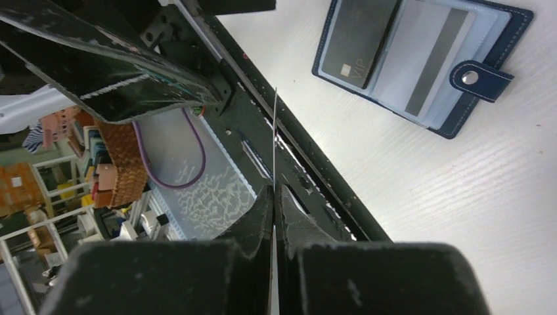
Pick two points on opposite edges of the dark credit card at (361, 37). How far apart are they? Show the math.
Actual size ≈ 5.3 cm
Opposite edges: (332, 27), (382, 45)
Size in pixels = √((382 − 332)² + (45 − 27)²) = 53 px
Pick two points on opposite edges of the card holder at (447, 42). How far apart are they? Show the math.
Actual size ≈ 16.7 cm
Opposite edges: (324, 25), (509, 81)
Size in pixels = √((509 − 324)² + (81 − 25)²) = 193 px
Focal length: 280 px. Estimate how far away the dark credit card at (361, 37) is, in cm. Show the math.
Depth = focal length × actual size ÷ size in pixels = 280 × 5.3 ÷ 53 = 28.0 cm
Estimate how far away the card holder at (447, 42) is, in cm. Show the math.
Depth = focal length × actual size ÷ size in pixels = 280 × 16.7 ÷ 193 = 24.2 cm
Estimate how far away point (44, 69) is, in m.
0.140
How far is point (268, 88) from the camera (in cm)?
38.4
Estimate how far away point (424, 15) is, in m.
0.227
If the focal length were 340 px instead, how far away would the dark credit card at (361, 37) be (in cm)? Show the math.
Depth = focal length × actual size ÷ size in pixels = 340 × 5.3 ÷ 53 = 34.0 cm
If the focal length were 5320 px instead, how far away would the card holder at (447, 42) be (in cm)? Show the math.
Depth = focal length × actual size ÷ size in pixels = 5320 × 16.7 ÷ 193 = 460.3 cm
